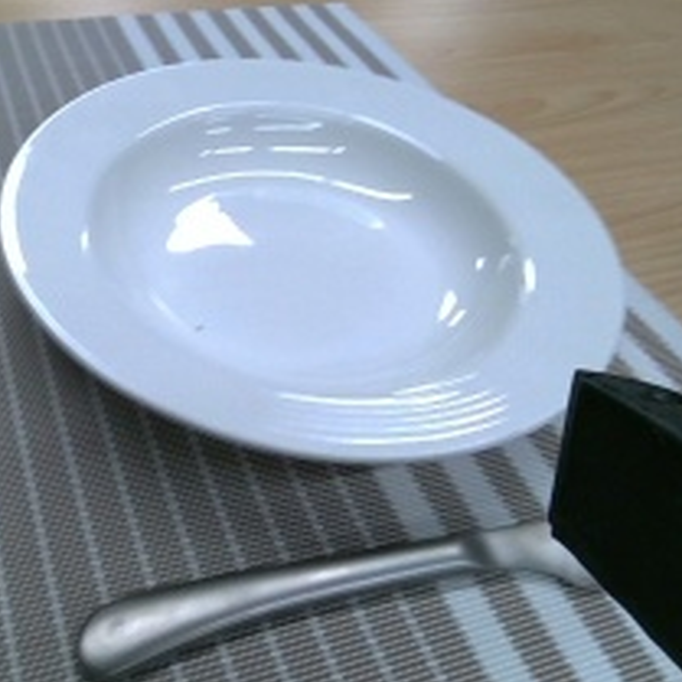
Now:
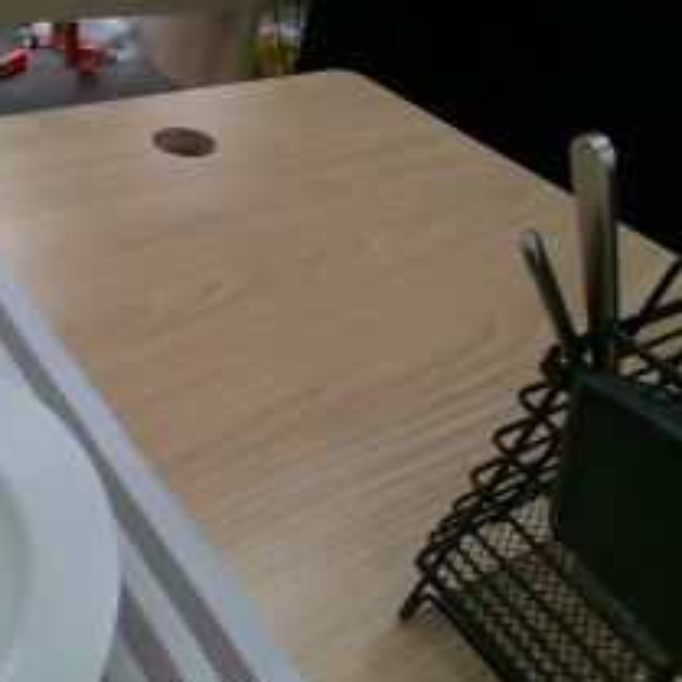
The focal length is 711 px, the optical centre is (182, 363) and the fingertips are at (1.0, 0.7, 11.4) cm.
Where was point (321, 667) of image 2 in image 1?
out of view
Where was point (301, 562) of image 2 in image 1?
out of view
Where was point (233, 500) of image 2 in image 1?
[664, 263]
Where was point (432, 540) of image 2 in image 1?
out of view
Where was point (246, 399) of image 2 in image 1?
[662, 187]
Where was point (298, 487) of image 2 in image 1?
out of view
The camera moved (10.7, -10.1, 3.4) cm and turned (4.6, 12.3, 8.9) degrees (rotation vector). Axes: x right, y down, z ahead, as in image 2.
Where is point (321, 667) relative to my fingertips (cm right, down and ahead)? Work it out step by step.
Same point in image 1: out of view, so can't triangulate
Estimated depth ≈ 25.3 cm
Right of the camera = (x - centre x) × depth / focal length = (321 - 182) × 25.3 / 711 = 4.9 cm
Down from the camera = (y - centre y) × depth / focal length = (667 - 363) × 25.3 / 711 = 10.8 cm
From the fingertips = (right, down, depth) - fingertips = (4.9, 10.8, 25.3) - (1.0, 0.7, 11.4) = (3.9, 10.1, 13.9) cm
Between the fingers? no
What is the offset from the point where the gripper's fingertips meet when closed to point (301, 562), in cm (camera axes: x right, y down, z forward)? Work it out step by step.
Same point in image 1: out of view, so can't triangulate
Estimated depth ≈ 28.3 cm
Right of the camera = (x - centre x) × depth / focal length = (301 - 182) × 28.3 / 711 = 4.7 cm
Down from the camera = (y - centre y) × depth / focal length = (562 - 363) × 28.3 / 711 = 7.9 cm
From the fingertips = (right, down, depth) - fingertips = (4.7, 7.9, 28.3) - (1.0, 0.7, 11.4) = (3.7, 7.2, 16.9) cm
Between the fingers? no
